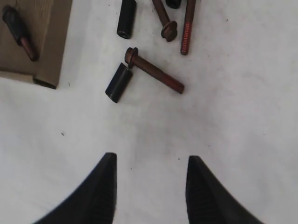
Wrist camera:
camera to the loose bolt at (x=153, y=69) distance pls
Estimated at 217 mm.
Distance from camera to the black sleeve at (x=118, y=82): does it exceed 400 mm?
No
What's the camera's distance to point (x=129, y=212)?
I'd estimate 223 mm.
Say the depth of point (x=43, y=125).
Estimated at 249 mm.
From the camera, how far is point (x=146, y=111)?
Depth: 228 mm.
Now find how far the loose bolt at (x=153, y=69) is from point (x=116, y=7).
Approximately 83 mm.
